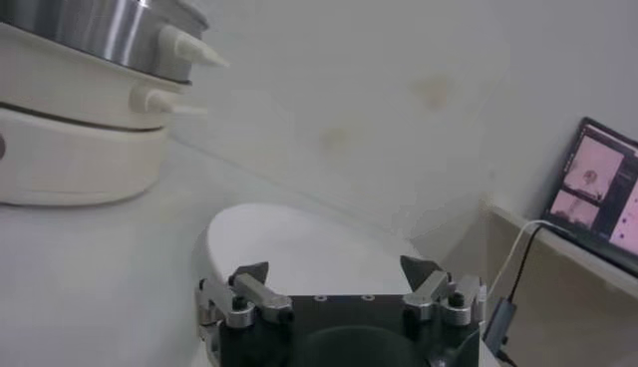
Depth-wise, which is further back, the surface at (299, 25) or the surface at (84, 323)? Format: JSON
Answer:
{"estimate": "surface at (299, 25)"}
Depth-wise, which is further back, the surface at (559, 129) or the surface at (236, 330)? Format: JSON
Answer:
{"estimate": "surface at (559, 129)"}
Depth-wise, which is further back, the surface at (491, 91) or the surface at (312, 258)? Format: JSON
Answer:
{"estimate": "surface at (491, 91)"}
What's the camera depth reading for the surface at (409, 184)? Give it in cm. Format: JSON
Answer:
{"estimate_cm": 74}
